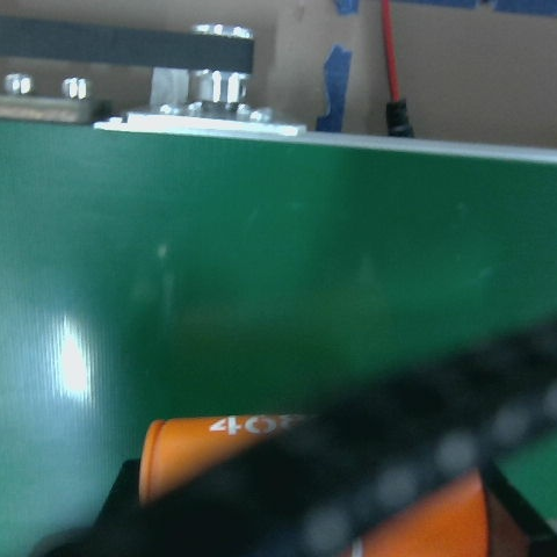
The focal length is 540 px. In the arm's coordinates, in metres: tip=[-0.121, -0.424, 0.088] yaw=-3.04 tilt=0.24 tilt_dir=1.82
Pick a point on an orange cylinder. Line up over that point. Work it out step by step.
Orange cylinder: pixel (447, 525)
Spot straight below the gripper: (296, 435)
Gap right in the image ≈ 0.028 m
Gap up in the image ≈ 0.016 m (as if seen from straight overhead; perspective puts the point's pixel below the landing spot)
Image right, in the arm's axes = (cos(yaw), sin(yaw)) = (cos(-3.04), sin(-3.04)) = (-0.995, -0.101)
Image up, in the arm's axes = (-sin(yaw), cos(yaw)) = (0.101, -0.995)
Move = gap right * image right + gap up * image up = 0.028 * (-0.995, -0.101) + 0.016 * (0.101, -0.995) = (-0.026, -0.019) m
New position = tip + move = (-0.121, -0.424) + (-0.026, -0.019) = (-0.147, -0.443) m
Distance to move = sqrt((-0.026)^2 + (-0.019)^2) = 0.032 m
Already lined up (within 0.02 m)? 0.032 >= 0.02, so no
